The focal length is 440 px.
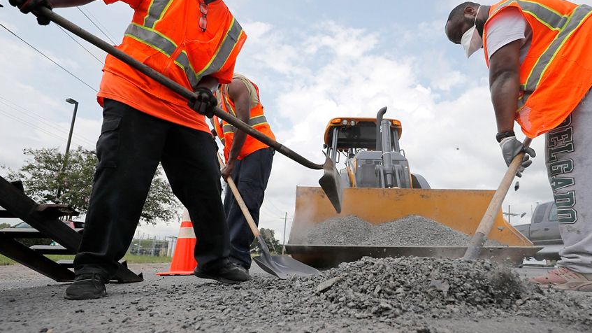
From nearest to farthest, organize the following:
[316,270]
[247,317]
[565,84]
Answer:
[247,317]
[565,84]
[316,270]

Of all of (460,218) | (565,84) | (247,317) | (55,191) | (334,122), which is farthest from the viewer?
(55,191)

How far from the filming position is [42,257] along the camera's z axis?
9.45 ft

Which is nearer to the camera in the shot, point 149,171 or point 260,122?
point 149,171

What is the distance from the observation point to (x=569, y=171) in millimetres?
2291

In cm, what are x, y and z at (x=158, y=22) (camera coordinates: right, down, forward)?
(-75, -80, 253)

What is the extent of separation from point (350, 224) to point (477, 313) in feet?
11.2

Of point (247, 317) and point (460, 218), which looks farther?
point (460, 218)

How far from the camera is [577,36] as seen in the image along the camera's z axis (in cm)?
226

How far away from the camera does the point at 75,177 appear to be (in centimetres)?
2282

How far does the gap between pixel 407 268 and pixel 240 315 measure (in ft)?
2.39

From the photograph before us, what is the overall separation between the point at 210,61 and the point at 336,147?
196 inches

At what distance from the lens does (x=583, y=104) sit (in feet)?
7.45

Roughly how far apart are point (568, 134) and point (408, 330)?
1681mm

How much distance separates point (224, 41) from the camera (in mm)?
2872

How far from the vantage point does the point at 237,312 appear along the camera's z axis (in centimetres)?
177

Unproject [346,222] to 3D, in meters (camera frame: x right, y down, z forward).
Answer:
(0.58, 0.63, 4.97)

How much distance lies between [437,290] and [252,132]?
65.1 inches

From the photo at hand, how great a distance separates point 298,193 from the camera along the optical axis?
5276 millimetres

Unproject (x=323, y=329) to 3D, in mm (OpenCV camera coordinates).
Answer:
(96, 524, 1448)

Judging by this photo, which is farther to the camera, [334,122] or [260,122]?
[334,122]

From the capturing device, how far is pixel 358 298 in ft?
5.65

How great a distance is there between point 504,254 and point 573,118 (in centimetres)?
196
